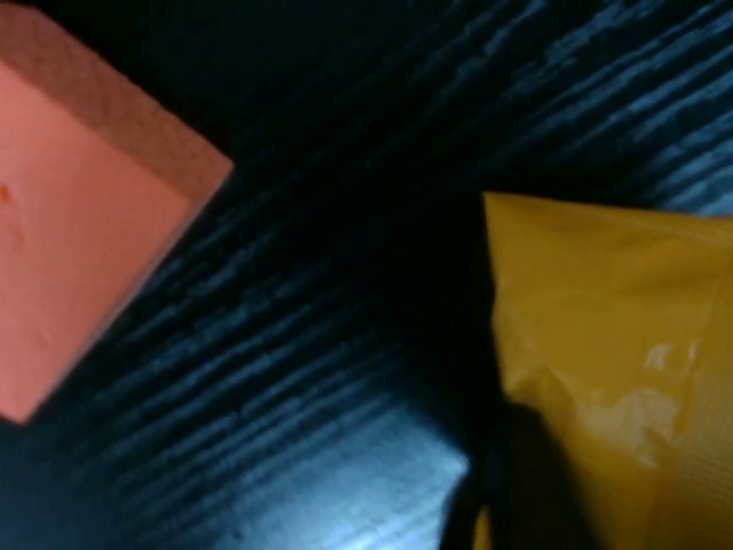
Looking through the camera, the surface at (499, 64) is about 4.6 inches away.
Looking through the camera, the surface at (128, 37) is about 4.5 inches away.
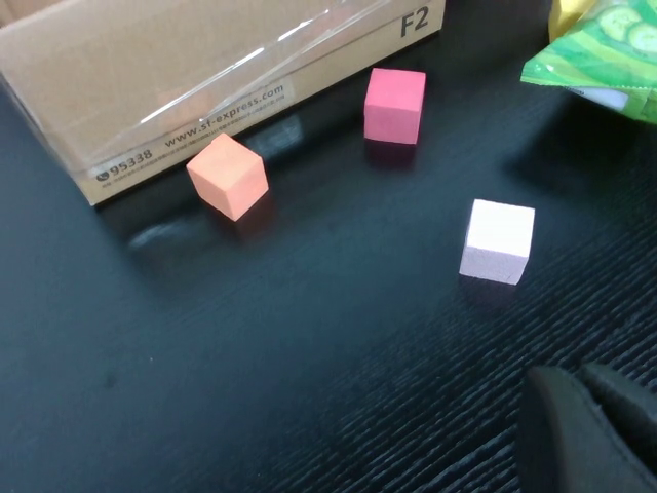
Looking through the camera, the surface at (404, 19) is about 18.8 inches away.
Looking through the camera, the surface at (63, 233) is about 17.2 inches away.
